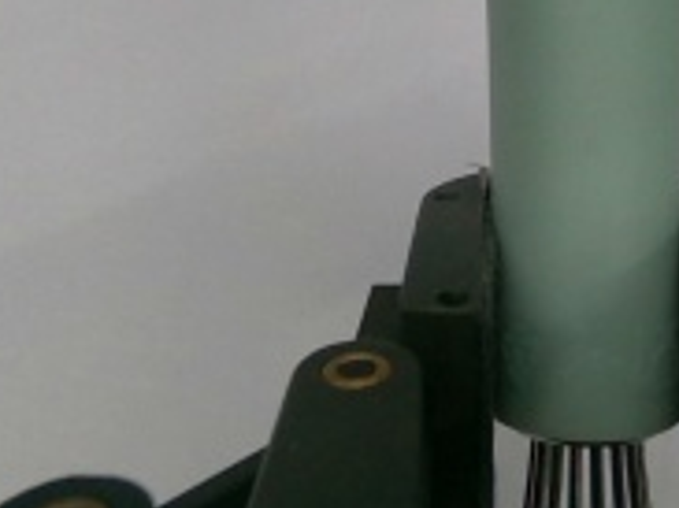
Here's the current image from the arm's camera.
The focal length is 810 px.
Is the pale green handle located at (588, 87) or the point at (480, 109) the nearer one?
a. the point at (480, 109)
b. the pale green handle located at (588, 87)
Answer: b
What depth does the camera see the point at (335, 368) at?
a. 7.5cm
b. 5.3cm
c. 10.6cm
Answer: a
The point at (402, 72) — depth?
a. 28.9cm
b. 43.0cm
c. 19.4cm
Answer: c
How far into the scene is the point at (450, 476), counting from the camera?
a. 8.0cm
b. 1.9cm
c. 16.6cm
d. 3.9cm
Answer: a
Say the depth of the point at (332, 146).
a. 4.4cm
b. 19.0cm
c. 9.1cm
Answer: b
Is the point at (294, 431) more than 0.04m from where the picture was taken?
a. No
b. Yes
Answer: b
